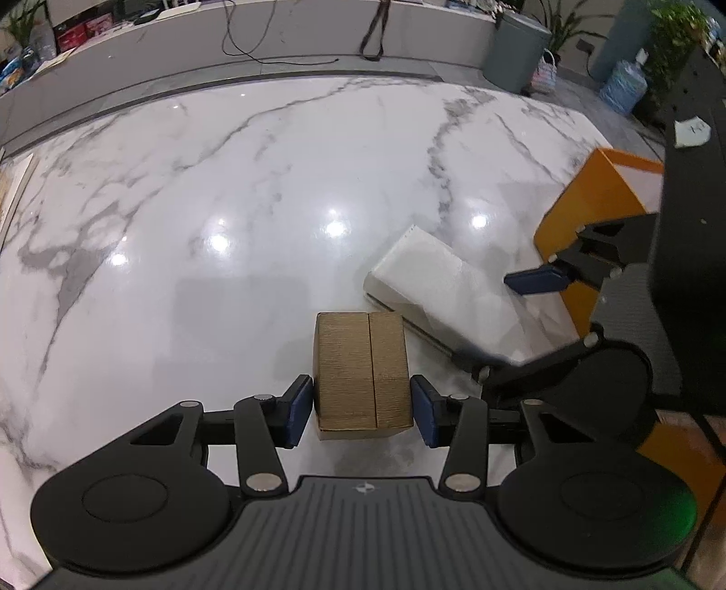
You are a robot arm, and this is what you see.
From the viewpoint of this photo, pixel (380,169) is 12 inches away.
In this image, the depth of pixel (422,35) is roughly 48 inches.
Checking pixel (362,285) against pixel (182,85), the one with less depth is pixel (362,285).
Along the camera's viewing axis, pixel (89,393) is 7 inches out.
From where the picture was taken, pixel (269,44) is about 44 inches away.
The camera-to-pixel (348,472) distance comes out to 7 inches.
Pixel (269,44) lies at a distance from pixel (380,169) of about 54 inches.
